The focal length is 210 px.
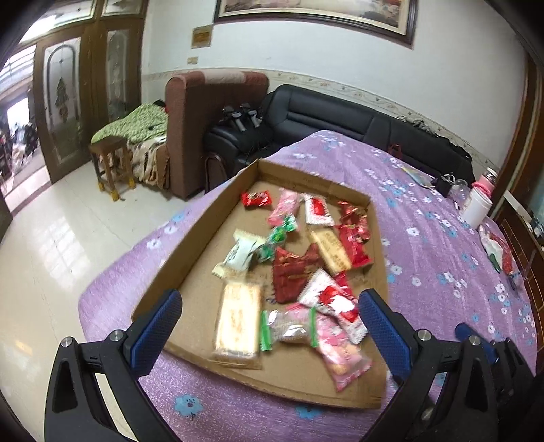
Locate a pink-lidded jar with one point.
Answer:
[488,178]

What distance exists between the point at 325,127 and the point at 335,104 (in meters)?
0.215

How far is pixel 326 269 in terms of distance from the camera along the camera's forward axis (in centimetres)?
20.8

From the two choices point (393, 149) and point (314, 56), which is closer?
point (393, 149)

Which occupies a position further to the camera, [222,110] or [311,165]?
[222,110]

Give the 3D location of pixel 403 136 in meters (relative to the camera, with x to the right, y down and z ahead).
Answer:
(0.984, -0.681, 1.215)

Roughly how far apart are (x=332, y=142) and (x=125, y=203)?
5.266 ft

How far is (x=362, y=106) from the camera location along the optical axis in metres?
1.322

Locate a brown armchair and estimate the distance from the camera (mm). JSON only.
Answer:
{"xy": [190, 136], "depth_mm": 1180}

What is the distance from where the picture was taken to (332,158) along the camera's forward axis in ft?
1.679

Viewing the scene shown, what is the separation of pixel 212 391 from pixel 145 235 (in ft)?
4.475

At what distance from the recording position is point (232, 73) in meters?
1.175

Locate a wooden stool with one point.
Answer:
(111, 163)

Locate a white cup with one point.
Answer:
[476, 207]

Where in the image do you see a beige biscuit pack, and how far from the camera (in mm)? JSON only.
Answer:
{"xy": [238, 319], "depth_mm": 165}

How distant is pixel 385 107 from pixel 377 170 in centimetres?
132.9

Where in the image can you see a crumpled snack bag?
[498,250]

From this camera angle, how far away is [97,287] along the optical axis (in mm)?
165

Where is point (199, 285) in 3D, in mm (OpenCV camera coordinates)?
(-70, 56, 192)

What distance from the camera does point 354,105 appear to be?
4.319 feet

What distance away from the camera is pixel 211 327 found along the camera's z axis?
0.164 metres

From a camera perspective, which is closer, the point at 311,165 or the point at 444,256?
the point at 444,256

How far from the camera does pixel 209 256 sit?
22.1 centimetres
